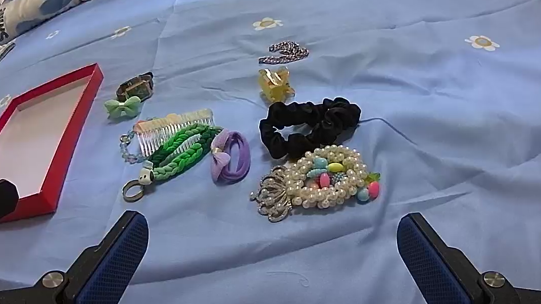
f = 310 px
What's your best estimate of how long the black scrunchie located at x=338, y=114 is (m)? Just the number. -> 0.082
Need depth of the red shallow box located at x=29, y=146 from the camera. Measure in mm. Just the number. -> 354
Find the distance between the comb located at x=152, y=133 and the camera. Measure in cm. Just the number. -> 30.4
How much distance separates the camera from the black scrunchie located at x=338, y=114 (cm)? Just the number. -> 25.8
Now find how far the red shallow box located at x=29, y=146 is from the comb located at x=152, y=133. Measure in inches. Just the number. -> 9.3
